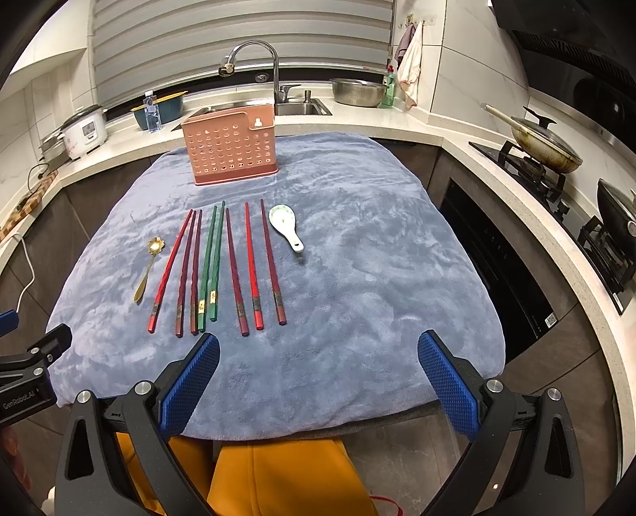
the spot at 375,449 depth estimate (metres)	0.712
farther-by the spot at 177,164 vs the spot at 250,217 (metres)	0.186
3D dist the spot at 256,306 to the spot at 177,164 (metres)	0.551
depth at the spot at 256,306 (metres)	0.267
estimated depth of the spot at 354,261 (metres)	0.317
